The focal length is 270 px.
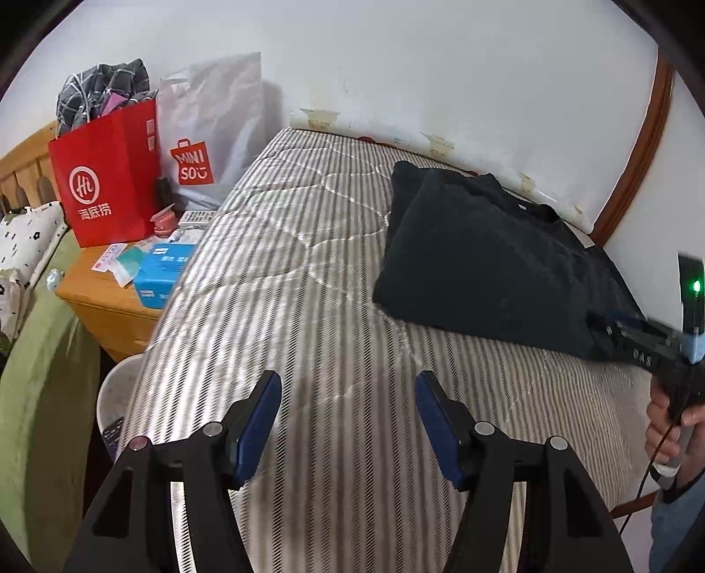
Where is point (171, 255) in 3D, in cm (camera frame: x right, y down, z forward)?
(-25.7, -7.2, 32.9)

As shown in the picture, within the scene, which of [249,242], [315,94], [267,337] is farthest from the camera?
[315,94]

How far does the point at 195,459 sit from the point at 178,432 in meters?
0.078

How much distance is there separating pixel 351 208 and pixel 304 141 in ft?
0.741

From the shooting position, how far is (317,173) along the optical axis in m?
0.324

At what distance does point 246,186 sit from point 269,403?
0.264m

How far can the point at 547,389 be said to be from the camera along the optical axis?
0.182 metres

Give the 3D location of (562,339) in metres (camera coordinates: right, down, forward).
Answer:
(0.220, 0.036, 0.211)

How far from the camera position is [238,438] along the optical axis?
70 mm

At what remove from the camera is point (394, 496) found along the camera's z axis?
11.8cm

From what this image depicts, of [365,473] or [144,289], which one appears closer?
[365,473]

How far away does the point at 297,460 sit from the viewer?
122mm

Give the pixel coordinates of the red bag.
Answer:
[106, 172]

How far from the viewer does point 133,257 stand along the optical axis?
365 millimetres

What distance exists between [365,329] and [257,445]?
0.389 feet

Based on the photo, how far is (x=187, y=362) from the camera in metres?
0.140

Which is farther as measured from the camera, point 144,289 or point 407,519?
point 144,289

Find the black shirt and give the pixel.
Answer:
(485, 260)

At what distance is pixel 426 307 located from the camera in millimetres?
200
